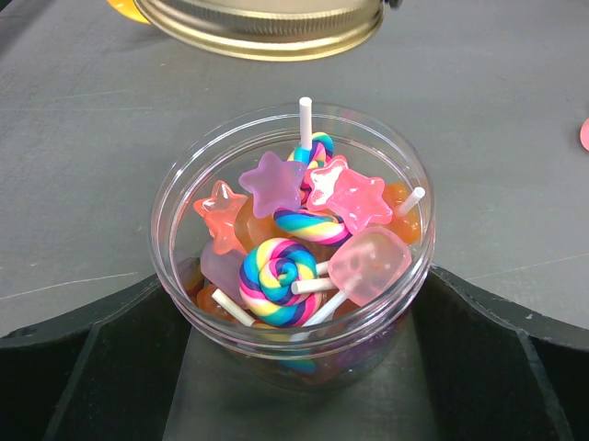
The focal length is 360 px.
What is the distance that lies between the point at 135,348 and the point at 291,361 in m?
0.042

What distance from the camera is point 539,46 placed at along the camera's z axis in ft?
0.744

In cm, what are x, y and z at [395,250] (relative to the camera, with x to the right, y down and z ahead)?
(2.7, 0.8, 10.1)

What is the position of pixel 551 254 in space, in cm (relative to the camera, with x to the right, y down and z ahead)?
(10.6, 1.4, 14.9)

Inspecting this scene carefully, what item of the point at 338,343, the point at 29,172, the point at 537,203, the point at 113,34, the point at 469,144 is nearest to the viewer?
the point at 338,343

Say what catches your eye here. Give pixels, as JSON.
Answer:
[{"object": "clear plastic jar", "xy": [184, 276]}]

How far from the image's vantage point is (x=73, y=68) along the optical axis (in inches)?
10.75

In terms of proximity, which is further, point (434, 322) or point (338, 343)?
point (434, 322)

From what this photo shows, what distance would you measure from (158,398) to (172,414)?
0.084ft

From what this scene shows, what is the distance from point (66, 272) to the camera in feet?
0.557

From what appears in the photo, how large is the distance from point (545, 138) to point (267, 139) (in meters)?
0.149

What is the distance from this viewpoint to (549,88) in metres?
0.205

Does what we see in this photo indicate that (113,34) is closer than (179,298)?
No

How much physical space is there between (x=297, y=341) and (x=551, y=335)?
0.175 feet

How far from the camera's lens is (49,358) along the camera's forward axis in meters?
0.066

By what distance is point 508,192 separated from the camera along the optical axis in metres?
0.169

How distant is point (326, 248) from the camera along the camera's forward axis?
0.109 m

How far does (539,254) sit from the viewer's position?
15.0cm
